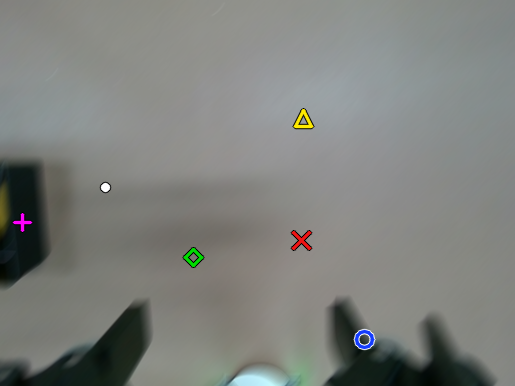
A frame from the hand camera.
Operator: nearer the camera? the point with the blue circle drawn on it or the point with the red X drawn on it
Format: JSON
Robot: {"result": "point with the blue circle drawn on it"}
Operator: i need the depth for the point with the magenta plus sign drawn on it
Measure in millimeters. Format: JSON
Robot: {"result_mm": 620}
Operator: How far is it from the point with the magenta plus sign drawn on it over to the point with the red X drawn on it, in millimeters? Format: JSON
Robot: {"result_mm": 570}
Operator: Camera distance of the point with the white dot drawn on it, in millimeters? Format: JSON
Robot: {"result_mm": 672}
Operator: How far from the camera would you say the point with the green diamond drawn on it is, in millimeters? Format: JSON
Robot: {"result_mm": 693}
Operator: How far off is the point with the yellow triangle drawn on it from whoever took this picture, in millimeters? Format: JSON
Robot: {"result_mm": 625}
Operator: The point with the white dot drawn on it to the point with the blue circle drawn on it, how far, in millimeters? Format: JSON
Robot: {"result_mm": 674}
